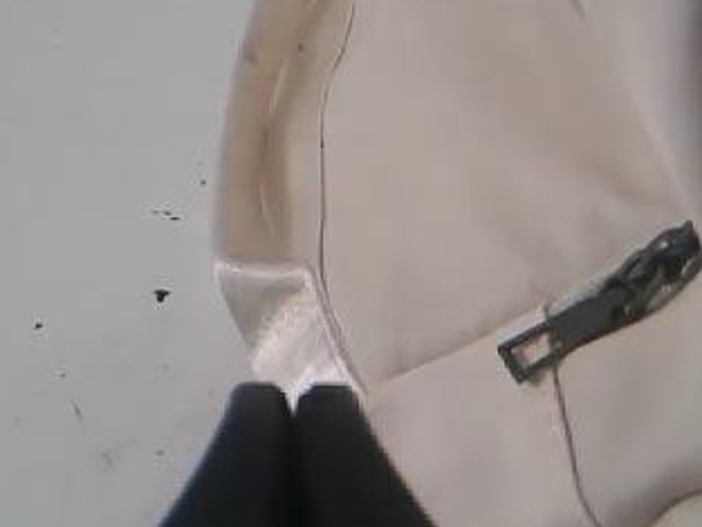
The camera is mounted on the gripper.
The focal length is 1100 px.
the surface at (474,382) distance to camera - 8 inches
the surface at (50,225) distance to camera - 12 inches
the surface at (229,377) distance to camera - 11 inches
the surface at (416,209) distance to camera - 10 inches
the surface at (534,407) distance to camera - 8 inches
the surface at (698,63) distance to camera - 5 inches
distance from camera to the surface at (586,512) - 7 inches
